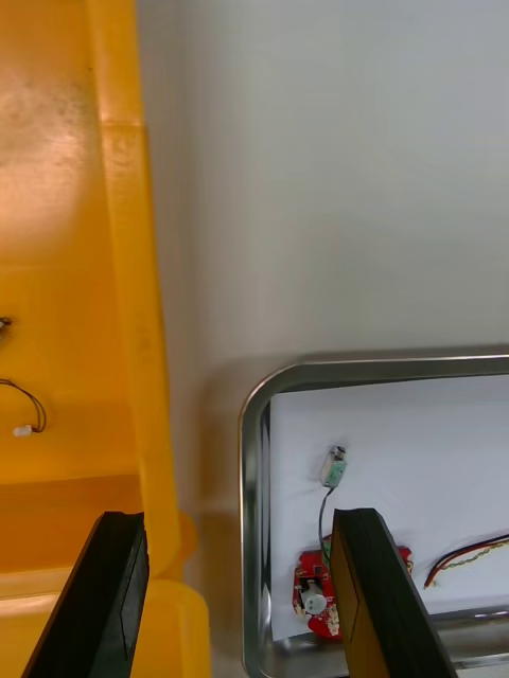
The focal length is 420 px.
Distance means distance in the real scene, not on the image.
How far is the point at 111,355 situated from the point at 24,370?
0.051 meters

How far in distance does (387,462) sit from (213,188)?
213 millimetres

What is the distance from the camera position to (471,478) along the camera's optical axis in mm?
299

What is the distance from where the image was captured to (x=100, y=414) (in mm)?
253

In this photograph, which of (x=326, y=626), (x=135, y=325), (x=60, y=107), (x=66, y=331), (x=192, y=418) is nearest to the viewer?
(x=135, y=325)

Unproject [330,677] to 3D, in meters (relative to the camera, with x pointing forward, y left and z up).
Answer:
(0.302, -0.063, -0.256)

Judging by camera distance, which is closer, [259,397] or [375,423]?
[259,397]

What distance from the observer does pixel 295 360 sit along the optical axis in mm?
260

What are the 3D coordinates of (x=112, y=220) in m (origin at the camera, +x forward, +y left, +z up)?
(0.162, 0.051, 0.042)

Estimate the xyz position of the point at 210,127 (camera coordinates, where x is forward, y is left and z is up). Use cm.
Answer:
(21.8, 1.8, 10.6)

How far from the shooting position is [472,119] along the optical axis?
9.09 inches

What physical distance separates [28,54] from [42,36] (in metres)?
0.011

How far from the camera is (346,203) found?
0.236 meters

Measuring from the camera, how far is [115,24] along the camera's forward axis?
0.472ft

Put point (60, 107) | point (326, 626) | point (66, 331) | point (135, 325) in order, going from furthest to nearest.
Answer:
1. point (326, 626)
2. point (66, 331)
3. point (60, 107)
4. point (135, 325)

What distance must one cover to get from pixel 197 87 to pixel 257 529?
257 mm

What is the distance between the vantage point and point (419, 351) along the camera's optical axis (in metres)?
0.267

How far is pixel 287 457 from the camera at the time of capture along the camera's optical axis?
27.5cm

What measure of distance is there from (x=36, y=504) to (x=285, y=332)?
0.598ft

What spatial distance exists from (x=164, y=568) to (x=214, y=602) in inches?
4.94

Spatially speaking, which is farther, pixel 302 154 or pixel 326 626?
pixel 326 626

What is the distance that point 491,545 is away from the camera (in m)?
0.316

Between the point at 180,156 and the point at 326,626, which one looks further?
the point at 326,626
